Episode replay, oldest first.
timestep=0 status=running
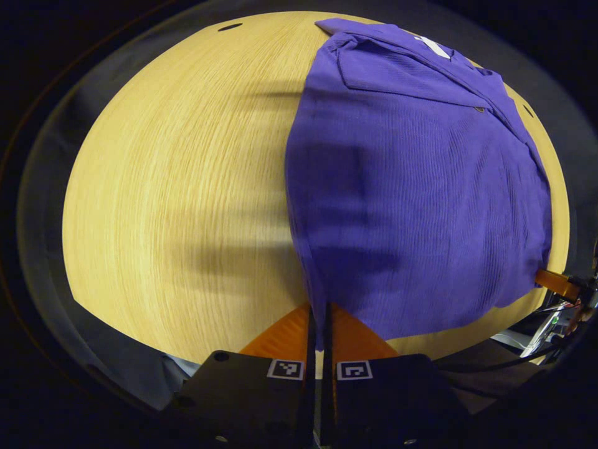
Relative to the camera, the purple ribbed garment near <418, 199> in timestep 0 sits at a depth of 13 centimeters.
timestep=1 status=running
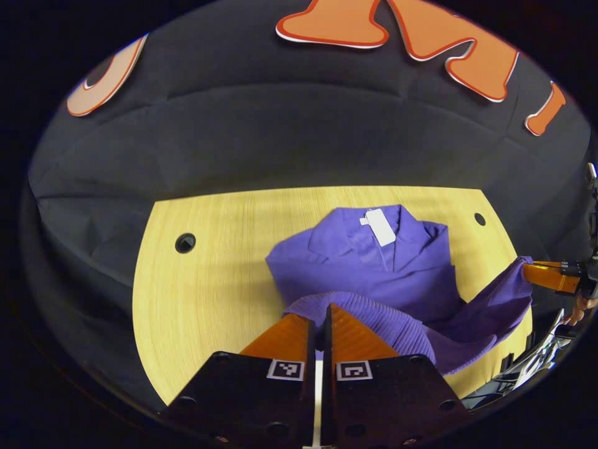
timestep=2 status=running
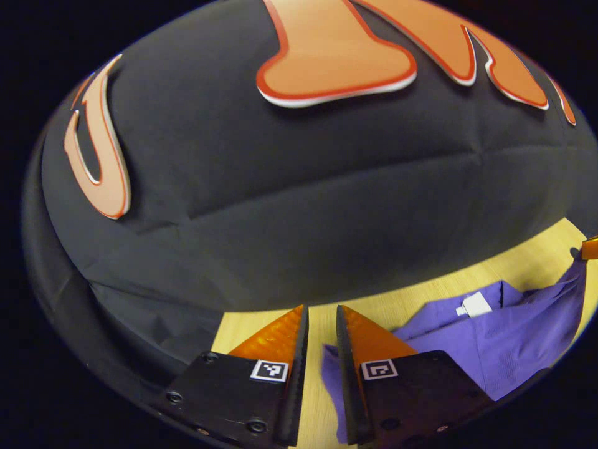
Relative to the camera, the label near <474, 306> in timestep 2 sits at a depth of 23 centimeters.
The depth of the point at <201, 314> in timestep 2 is 48 centimeters.
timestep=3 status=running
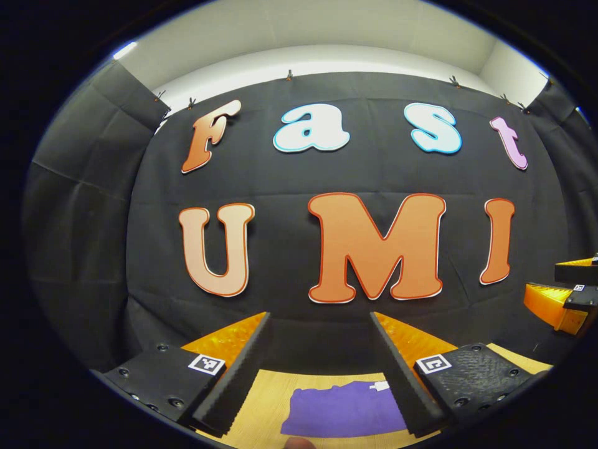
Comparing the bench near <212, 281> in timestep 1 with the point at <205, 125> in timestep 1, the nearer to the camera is the point at <205, 125> in timestep 1.
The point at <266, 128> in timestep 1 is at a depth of 29 centimeters.
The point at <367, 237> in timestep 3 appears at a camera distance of 46 centimeters.
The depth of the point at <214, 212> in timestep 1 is 47 centimeters.
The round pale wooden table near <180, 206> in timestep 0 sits 14 centimeters from the camera.
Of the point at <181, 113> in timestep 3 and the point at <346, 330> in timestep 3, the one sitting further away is the point at <181, 113> in timestep 3.
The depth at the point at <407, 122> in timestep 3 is 48 centimeters.
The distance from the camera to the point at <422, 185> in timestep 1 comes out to 52 centimeters.
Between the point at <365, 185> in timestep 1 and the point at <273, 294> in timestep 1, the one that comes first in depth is the point at <273, 294> in timestep 1.
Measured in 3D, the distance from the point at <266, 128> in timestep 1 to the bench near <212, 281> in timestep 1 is 34 centimeters.
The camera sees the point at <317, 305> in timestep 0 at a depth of 13 centimeters.
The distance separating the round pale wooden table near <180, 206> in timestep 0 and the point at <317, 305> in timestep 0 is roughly 14 centimeters.
